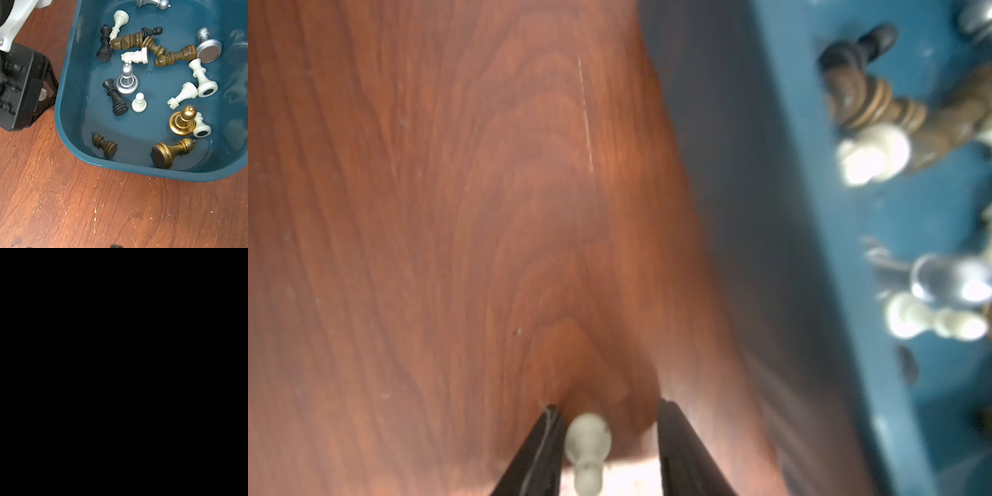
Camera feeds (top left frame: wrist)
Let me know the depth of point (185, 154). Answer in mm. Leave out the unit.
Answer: 238
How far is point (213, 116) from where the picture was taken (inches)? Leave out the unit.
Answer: 9.9
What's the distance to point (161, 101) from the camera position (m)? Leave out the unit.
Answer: 0.261
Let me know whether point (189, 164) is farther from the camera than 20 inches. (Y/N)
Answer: N
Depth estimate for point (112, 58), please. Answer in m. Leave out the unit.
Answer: 0.283
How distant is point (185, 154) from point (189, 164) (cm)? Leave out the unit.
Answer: 1.1
